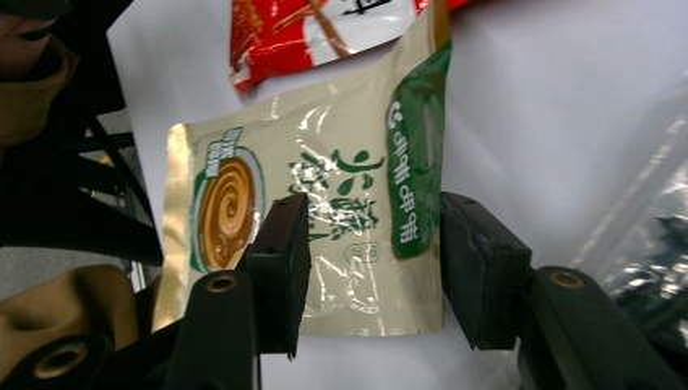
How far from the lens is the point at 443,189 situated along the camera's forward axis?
0.151 m

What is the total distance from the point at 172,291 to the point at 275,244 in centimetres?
14.1

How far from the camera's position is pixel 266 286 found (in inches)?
2.87

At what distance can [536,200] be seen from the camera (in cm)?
13.4

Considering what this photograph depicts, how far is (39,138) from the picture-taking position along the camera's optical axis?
0.299m

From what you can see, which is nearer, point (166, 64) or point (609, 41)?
point (609, 41)

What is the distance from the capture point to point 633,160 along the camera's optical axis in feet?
0.405

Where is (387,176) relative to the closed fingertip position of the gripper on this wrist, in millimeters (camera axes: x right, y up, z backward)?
(11, 15, -48)

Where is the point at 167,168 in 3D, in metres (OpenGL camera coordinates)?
(-0.107, 0.016, -0.213)

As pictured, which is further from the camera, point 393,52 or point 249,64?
point 249,64

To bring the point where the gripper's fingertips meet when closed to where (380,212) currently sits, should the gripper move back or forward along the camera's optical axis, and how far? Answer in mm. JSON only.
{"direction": "forward", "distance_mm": 48}

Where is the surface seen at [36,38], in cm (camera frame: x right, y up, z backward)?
(-20.0, 10.2, -22.9)

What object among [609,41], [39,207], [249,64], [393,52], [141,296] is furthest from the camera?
[39,207]

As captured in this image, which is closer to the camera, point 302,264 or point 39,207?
point 302,264

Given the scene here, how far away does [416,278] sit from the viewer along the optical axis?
0.460 feet

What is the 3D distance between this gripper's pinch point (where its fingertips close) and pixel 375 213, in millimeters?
49

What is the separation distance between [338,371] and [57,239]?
0.347 meters

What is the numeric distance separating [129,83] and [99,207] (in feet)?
0.554

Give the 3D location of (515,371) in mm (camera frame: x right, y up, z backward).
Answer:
(60, -61, -122)

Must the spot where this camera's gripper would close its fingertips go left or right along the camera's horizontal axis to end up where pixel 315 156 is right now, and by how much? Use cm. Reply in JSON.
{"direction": "left", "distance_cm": 2.3}

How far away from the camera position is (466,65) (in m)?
0.160

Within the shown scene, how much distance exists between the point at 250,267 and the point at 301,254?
20 mm

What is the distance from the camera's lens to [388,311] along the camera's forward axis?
148mm

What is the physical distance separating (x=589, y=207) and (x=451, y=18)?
10.5 centimetres

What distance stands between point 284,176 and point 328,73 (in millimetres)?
65

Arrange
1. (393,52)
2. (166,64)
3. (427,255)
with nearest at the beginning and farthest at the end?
(427,255), (393,52), (166,64)

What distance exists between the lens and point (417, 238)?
132 millimetres
